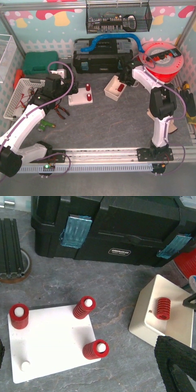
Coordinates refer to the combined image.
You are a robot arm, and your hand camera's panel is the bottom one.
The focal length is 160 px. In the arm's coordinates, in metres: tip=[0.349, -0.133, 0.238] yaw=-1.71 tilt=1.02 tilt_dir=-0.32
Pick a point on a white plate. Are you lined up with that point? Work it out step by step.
White plate: at (51, 340)
Going straight down, the gripper lands at: (53, 384)
Gap right in the image ≈ -0.013 m
Gap up in the image ≈ 0.071 m
Image right, in the arm's axes = (cos(yaw), sin(yaw)) = (cos(-1.71), sin(-1.71)) = (-0.139, -0.990)
Image up, in the arm's axes = (-sin(yaw), cos(yaw)) = (0.990, -0.139)
Move = gap right · image right + gap up · image up = -0.013 · (-0.139, -0.990) + 0.071 · (0.990, -0.139) = (0.072, 0.003) m
Goal = tip + move = (0.349, -0.133) + (0.072, 0.003) = (0.421, -0.130) m
Distance to move = √(0.072² + 0.003²) = 0.072 m
Lined up (within 0.02 m)? 0.072 ≥ 0.02, so no
